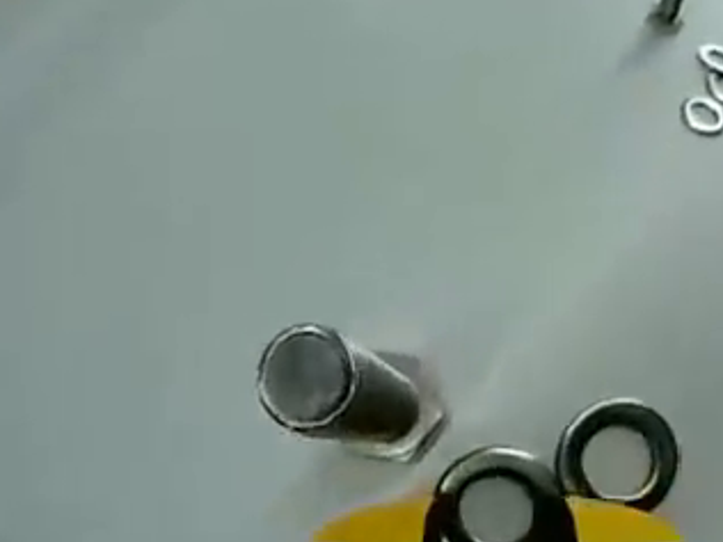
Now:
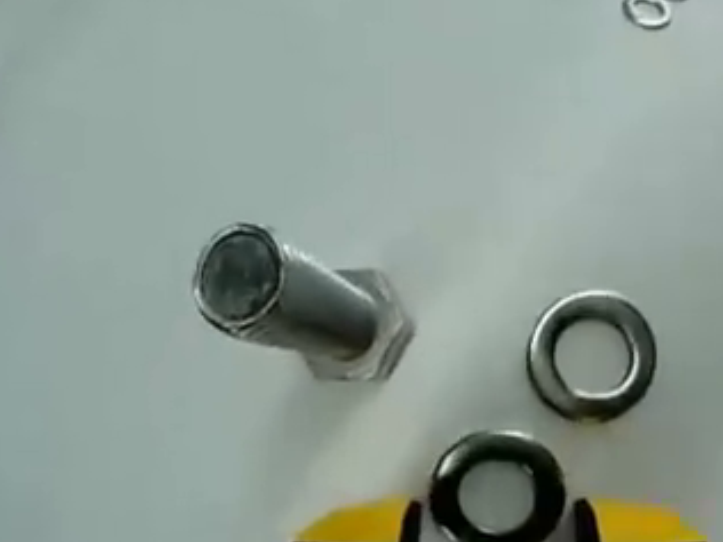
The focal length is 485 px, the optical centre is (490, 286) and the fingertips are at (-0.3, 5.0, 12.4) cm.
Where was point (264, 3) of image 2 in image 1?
[324, 52]
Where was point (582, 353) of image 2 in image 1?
[609, 457]
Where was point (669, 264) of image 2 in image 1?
[698, 376]
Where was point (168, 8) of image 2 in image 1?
[225, 35]
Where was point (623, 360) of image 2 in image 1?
[646, 465]
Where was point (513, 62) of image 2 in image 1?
[569, 158]
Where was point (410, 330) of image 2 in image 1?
[447, 418]
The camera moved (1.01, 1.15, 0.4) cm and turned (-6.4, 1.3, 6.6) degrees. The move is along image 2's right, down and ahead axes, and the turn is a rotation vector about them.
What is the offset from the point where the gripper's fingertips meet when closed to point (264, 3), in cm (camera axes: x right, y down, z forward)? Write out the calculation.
Same point in image 1: (324, 52)
Lens distortion: too large to triangulate
Estimated depth ≈ 16.2 cm
Right of the camera ≈ -9.5 cm
Down from the camera ≈ -11.9 cm
From the fingertips = (right, down, depth) - fingertips = (-9.5, -11.9, 16.2) - (-0.3, 5.0, 12.4) = (-9.2, -16.9, 3.8) cm
Between the fingers? no
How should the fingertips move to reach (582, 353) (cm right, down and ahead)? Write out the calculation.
Same point in image 1: (609, 457)
Lens distortion: too large to triangulate
Estimated depth ≈ 13.1 cm
Right of the camera = (x - centre x) · depth / focal length = (582 - 490) · 13.1 / 485 = 2.5 cm
Down from the camera = (y - centre y) · depth / focal length = (353 - 286) · 13.1 / 485 = 1.8 cm
From the fingertips = (right, down, depth) - fingertips = (2.5, 1.8, 13.1) - (-0.3, 5.0, 12.4) = (2.8, -3.2, 0.7) cm
Between the fingers? no
